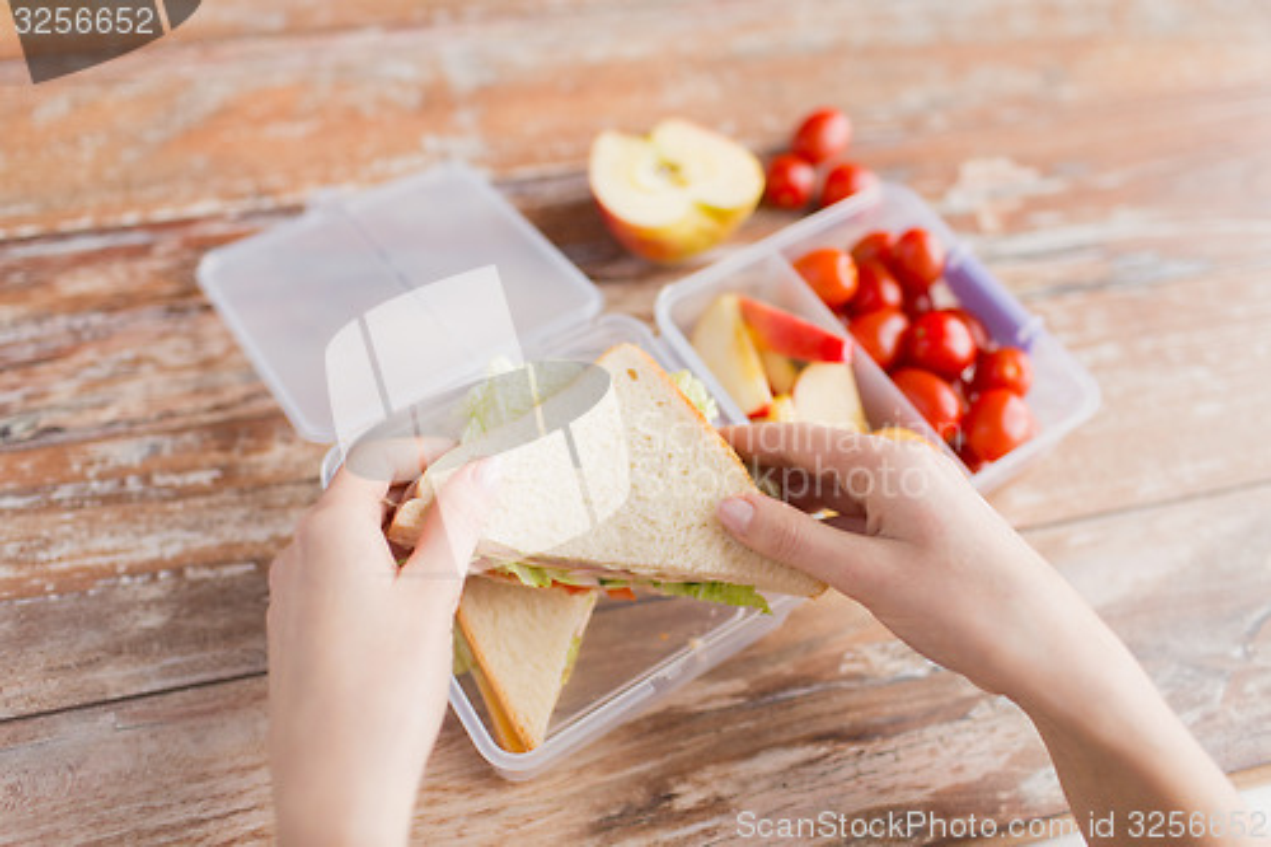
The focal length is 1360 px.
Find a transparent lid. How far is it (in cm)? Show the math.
Position in the image: (382, 268)
Edge pixels: (224, 314), (570, 263)
Span in the image = sqrt((570 - 224)^2 + (314 - 263)^2) = 350 px
Physical span: about 14.0 cm
Distance = focal length * physical span / span in the image = 1360 * 14.0 / 350 = 54.4 cm
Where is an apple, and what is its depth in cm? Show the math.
Position in the image: (672, 189)
Edge pixels: (591, 184), (761, 192)
Span in the image = sqrt((761 - 591)^2 + (192 - 184)^2) = 170 px
Physical span: about 7.0 cm
Distance = focal length * physical span / span in the image = 1360 * 7.0 / 170 = 56.0 cm
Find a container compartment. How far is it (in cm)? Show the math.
Position in the image: (875, 387)
Edge pixels: (733, 255), (1094, 392)
Span in the image = sqrt((1094 - 733)^2 + (392 - 255)^2) = 386 px
Physical span: about 15.6 cm
Distance = focal length * physical span / span in the image = 1360 * 15.6 / 386 = 55.0 cm
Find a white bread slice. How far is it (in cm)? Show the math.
Position in the image: (654, 497)
Edge pixels: (420, 487), (822, 583)
Span in the image = sqrt((822 - 420)^2 + (583 - 487)^2) = 413 px
Physical span: about 14.0 cm
Distance = focal length * physical span / span in the image = 1360 * 14.0 / 413 = 46.1 cm
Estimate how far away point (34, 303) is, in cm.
54.2
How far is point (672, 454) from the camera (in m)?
0.469
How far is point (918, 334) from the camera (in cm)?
53.8
